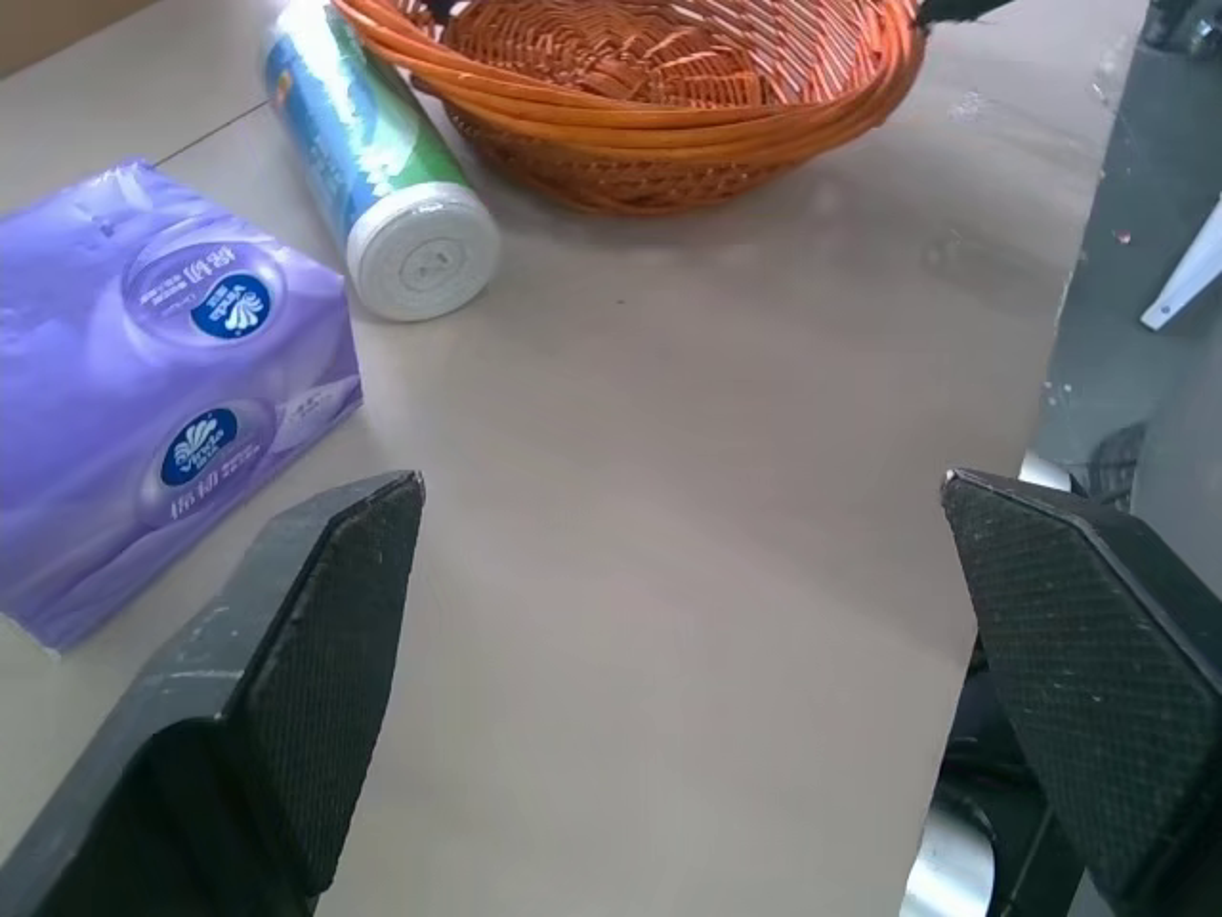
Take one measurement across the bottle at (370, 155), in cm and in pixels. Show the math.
True size ~ 5.2 cm
Edges: (310, 183), (434, 128)
Size in the image = sqrt((434 - 310)**2 + (183 - 128)**2) = 136 px
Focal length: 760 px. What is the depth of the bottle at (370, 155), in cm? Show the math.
Distance from the camera = focal length * true size / size in the image = 760 * 5.2 / 136 = 29.1 cm
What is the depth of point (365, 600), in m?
0.079
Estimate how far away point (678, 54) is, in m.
0.408
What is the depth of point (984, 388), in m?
0.316
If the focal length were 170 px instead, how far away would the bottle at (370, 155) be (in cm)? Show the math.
Distance from the camera = focal length * true size / size in the image = 170 * 5.2 / 136 = 6.5 cm
